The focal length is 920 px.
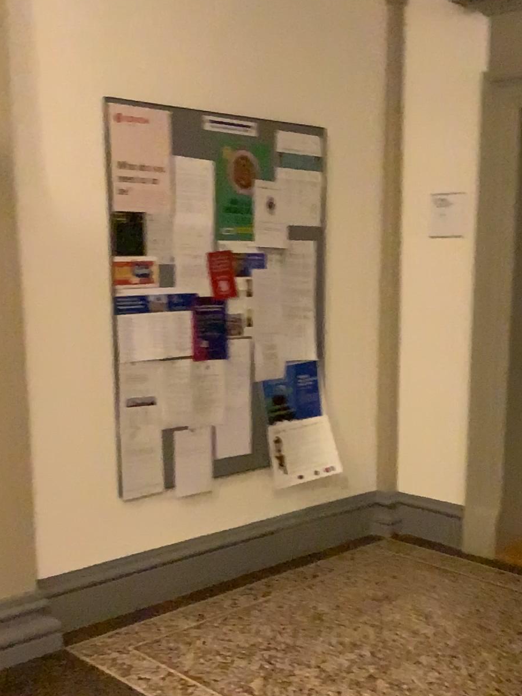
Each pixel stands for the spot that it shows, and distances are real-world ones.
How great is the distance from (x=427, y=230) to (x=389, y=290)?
0.38 meters

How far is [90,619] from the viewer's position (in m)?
3.72

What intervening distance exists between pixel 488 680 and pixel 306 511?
1591mm

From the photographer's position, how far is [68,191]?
366 centimetres

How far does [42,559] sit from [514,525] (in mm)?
2303

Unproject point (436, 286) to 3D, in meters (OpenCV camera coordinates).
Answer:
(0.89, -0.31, 4.67)

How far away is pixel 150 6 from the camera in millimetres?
3851

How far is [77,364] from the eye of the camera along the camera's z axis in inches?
147

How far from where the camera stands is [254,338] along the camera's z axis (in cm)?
434

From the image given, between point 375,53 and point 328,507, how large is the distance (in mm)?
2326

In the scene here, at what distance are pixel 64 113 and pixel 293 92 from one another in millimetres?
1254

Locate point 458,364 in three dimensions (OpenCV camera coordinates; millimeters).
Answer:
(982, 82, 4544)

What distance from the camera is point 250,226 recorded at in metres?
4.28

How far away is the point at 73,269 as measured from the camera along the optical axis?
3697mm

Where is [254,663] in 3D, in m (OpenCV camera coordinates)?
(-0.02, 1.15, 3.32)

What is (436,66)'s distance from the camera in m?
4.59

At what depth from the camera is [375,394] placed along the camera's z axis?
487 cm

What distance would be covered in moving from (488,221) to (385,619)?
1.94 m
